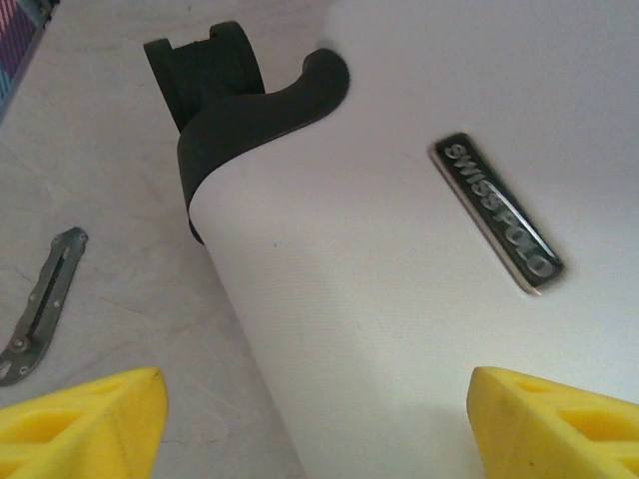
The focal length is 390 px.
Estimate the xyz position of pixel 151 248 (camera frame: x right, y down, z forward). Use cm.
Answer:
(-14.4, 0.7, 34.7)

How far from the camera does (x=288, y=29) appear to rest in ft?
1.450

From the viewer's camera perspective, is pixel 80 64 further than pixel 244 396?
Yes

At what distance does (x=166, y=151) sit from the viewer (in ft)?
1.260

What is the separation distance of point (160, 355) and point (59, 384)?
0.081 metres

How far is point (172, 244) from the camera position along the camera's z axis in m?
0.348

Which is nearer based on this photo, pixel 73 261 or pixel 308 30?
pixel 73 261

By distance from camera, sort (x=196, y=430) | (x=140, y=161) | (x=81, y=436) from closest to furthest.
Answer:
(x=81, y=436)
(x=196, y=430)
(x=140, y=161)

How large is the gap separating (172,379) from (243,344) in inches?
2.38

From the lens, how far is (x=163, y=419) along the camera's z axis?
3.65 inches

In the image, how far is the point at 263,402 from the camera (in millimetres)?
299

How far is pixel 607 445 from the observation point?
0.192 ft

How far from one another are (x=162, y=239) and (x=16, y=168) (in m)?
0.174

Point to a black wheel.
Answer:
[211, 82]

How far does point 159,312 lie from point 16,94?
30.3 cm

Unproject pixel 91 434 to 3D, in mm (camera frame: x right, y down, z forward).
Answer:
(-37, 32, 64)

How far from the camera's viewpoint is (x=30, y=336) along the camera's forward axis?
31.6 centimetres

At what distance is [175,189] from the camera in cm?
36.9
